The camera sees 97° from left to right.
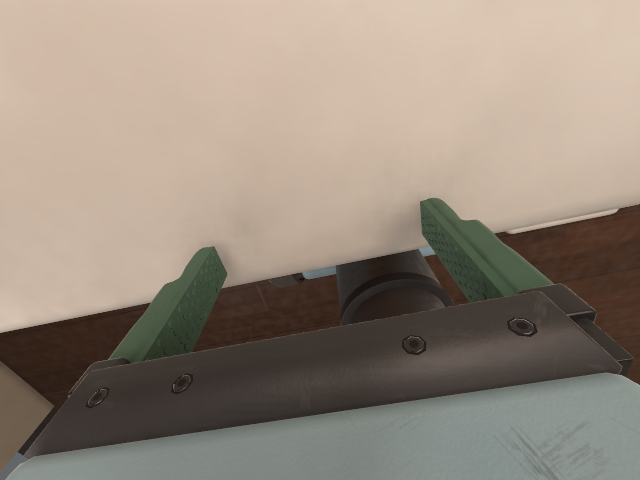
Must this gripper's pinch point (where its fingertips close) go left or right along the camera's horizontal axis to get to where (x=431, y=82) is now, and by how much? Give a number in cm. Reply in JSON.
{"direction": "right", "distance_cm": 5.3}

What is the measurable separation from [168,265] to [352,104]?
14.5cm

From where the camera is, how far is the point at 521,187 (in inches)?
6.17

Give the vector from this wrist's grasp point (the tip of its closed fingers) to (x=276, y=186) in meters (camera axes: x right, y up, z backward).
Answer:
(-0.022, 0.029, -0.002)

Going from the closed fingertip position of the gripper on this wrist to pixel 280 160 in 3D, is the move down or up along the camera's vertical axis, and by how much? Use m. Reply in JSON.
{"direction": "up", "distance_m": 0.042}

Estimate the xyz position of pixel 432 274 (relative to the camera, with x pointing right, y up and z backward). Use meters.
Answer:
(0.163, -0.050, -0.409)

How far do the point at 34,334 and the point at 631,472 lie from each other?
1.86m

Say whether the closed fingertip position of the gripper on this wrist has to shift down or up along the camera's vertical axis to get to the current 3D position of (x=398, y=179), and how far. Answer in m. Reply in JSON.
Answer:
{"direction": "up", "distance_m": 0.033}

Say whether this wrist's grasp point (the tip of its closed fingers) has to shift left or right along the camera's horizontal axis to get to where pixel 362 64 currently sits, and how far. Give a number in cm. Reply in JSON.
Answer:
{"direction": "right", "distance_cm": 2.1}

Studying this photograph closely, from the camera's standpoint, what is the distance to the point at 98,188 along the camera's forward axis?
0.506 ft

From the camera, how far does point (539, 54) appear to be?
126 millimetres

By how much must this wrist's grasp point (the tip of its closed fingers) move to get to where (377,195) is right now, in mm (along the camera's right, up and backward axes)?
(34, 25, -5)

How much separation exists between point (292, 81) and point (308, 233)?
80 mm

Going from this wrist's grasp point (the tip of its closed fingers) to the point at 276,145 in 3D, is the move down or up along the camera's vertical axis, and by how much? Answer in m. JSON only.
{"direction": "up", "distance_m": 0.048}

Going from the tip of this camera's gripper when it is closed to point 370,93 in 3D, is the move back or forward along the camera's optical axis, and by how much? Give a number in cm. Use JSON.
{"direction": "back", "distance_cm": 2.0}

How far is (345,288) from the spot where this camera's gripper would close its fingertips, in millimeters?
284

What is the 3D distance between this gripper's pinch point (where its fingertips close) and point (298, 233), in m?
0.02

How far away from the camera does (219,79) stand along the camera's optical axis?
13.0cm

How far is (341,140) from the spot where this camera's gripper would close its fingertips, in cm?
5.3

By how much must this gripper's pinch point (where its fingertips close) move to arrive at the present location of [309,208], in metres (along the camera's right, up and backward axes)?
(-0.005, 0.018, -0.009)
